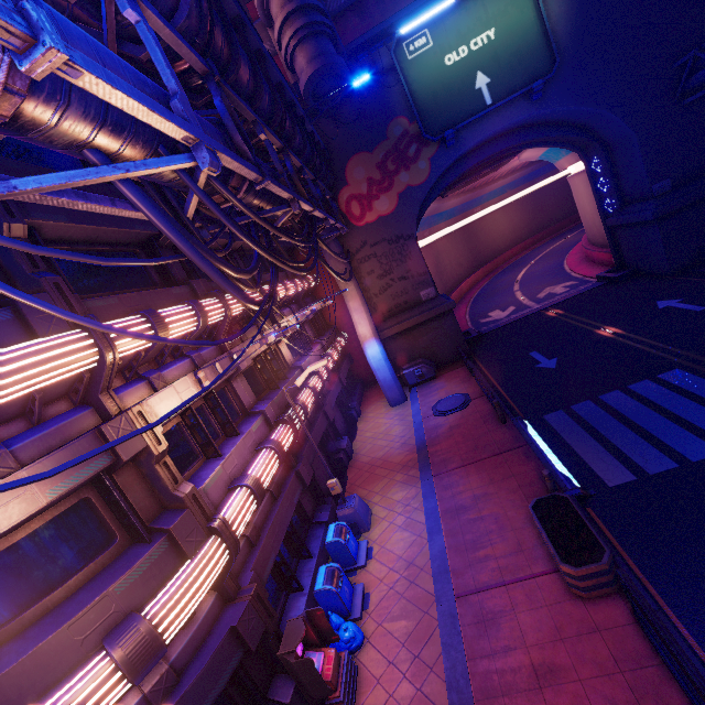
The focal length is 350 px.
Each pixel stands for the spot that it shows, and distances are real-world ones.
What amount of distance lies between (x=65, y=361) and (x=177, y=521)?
3490 mm

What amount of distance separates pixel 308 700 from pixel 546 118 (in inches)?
1125

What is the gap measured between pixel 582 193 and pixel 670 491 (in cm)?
2821

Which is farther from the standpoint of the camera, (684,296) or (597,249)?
(597,249)

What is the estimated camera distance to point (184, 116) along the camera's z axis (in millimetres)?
4941

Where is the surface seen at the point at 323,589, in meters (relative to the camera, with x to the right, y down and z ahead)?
(-0.77, 6.25, 9.28)

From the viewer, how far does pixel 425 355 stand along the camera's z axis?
23969mm

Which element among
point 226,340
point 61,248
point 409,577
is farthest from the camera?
point 409,577

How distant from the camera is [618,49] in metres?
18.9

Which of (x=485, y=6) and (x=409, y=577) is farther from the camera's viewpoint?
(x=485, y=6)

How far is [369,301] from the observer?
2386 cm

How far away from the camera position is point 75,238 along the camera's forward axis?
320 inches

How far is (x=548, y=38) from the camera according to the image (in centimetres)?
1859

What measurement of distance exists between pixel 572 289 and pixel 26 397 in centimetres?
3168

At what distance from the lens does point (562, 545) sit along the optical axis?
7.87 m

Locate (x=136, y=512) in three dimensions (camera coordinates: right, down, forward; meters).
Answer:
(-4.11, 3.04, 6.69)

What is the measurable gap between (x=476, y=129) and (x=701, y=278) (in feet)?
48.6

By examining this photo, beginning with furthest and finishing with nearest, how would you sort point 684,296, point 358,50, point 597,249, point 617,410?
point 597,249 > point 358,50 > point 684,296 > point 617,410

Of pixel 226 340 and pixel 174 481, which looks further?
pixel 174 481

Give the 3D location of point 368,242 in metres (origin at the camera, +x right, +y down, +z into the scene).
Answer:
(1.04, -7.11, 22.88)

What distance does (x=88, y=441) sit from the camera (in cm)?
601

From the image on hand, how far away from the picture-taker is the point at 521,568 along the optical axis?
8633 millimetres

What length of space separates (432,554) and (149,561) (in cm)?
742
